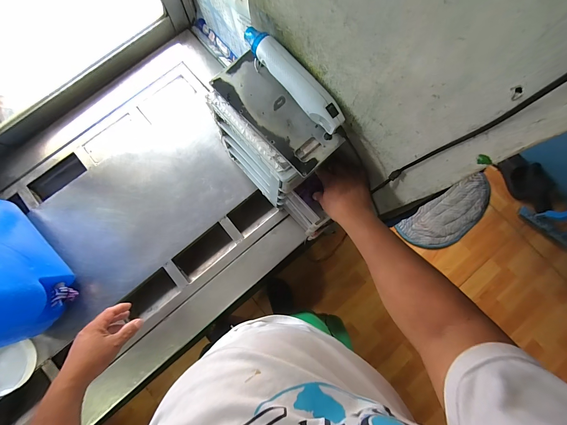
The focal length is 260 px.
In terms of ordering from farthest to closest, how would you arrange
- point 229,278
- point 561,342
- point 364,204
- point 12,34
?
point 561,342
point 12,34
point 229,278
point 364,204

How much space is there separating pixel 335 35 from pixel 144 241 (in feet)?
1.980

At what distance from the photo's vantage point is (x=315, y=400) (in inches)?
10.39

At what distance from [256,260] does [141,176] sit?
36.5 cm

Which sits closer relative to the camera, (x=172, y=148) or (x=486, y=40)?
(x=486, y=40)

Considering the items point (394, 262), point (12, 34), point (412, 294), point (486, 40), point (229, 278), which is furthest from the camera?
point (12, 34)

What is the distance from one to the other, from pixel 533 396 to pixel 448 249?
3.779 feet

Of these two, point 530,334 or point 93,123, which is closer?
point 93,123

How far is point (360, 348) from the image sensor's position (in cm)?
112.0

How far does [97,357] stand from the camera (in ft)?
1.307

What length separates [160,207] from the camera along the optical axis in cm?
66.7

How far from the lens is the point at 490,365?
0.737 ft

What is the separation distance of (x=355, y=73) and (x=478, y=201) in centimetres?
118.3

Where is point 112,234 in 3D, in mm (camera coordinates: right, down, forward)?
(-429, 54, 663)

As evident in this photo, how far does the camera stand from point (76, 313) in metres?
0.621

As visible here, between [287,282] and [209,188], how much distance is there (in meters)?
0.655

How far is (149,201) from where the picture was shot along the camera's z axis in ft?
2.195

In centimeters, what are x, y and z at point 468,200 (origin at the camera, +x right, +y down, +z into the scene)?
(85.8, -5.4, 122.2)

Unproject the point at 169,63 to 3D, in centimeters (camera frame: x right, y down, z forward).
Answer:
(-31.2, -40.7, 72.2)

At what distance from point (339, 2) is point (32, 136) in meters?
0.790

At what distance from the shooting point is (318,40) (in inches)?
14.34

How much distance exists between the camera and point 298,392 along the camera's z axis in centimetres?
26.9

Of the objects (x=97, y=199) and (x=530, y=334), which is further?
(x=530, y=334)
